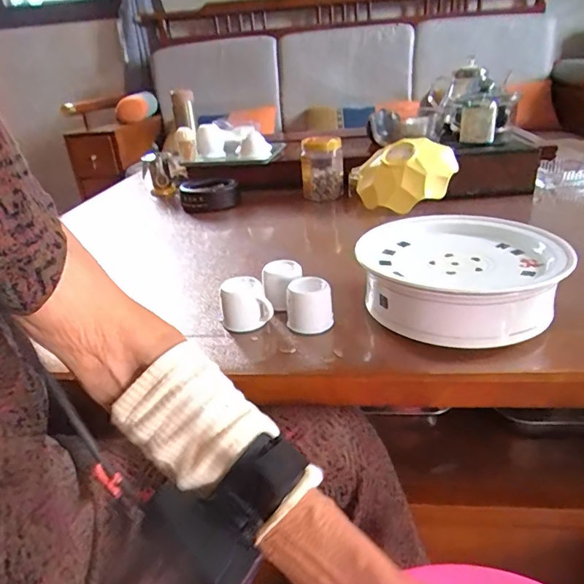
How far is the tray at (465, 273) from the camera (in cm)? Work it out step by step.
Endpoints: (354, 255), (576, 266)
True size ≈ 25.9 cm
Size in the image = sqrt((576 - 354)^2 + (266 - 255)^2) = 222 px
Focal length ≈ 470 px
Depth = focal length * true size / size in the image = 470 * 25.9 / 222 = 54.8 cm
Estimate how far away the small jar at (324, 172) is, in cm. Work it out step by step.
Endpoints: (321, 135), (323, 201)
True size ≈ 14.8 cm
Size in the image = sqrt((323 - 321)^2 + (201 - 135)^2) = 66 px
Depth = focal length * true size / size in the image = 470 * 14.8 / 66 = 105.4 cm
